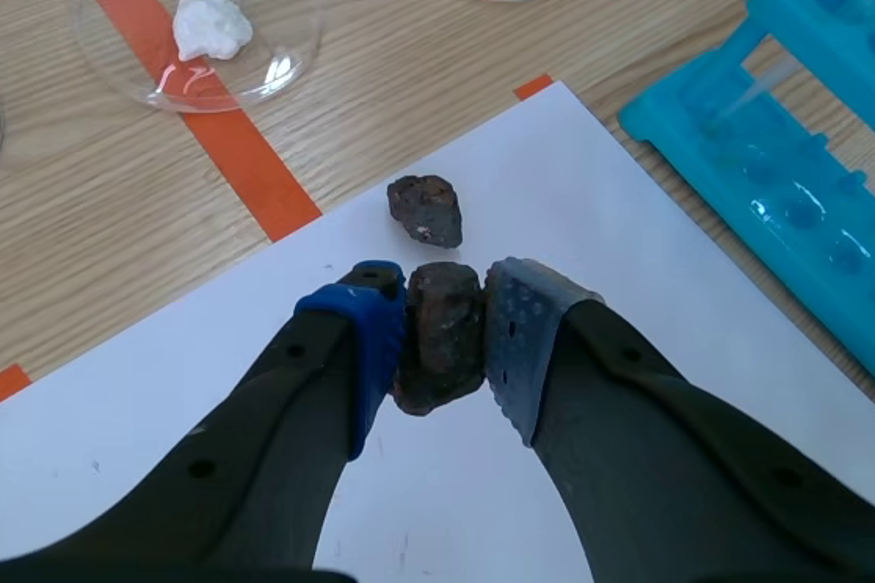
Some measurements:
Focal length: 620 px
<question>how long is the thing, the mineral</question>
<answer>3.5 centimeters</answer>
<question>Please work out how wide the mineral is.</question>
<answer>1.9 centimeters</answer>
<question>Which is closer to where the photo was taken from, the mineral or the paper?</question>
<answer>the mineral</answer>
